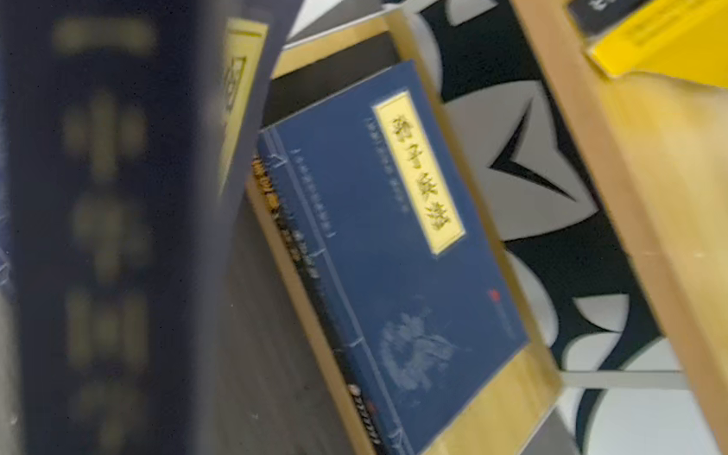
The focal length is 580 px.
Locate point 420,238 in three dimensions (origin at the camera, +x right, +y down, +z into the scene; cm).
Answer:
(2.8, 0.5, 38.3)

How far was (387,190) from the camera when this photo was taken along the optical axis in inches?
14.56

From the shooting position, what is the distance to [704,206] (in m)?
0.262

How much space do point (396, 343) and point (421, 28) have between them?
298mm

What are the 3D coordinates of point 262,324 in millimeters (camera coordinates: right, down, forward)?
(-63, 56, 367)

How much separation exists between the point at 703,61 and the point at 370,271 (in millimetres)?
169

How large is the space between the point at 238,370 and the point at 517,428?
208 mm

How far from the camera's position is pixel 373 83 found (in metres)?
0.373

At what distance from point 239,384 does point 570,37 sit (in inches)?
9.29

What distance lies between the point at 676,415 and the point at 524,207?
0.582 ft

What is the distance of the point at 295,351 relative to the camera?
383 millimetres

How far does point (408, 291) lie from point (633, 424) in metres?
0.311

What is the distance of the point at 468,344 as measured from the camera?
0.399 metres

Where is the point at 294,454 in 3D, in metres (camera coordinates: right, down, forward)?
(-0.044, 0.126, 0.370)

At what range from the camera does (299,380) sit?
1.251 ft

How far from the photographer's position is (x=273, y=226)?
341 mm

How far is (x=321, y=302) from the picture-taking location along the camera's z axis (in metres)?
0.337

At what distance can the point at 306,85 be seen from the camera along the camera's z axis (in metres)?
0.351
